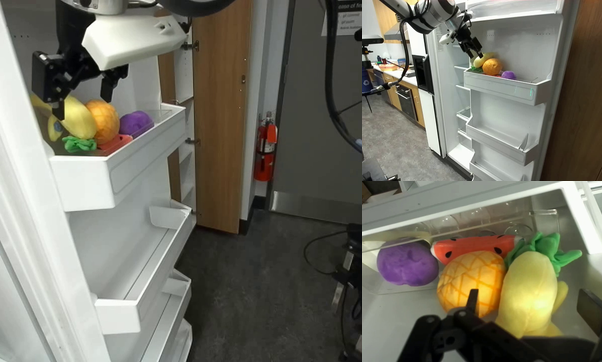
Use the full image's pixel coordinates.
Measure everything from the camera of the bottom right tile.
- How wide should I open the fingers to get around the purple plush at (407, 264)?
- Close to 3.2 inches.
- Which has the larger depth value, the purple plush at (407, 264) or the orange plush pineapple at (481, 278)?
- The purple plush is the more distant one.
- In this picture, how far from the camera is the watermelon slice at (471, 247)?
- Roughly 10.0 inches.
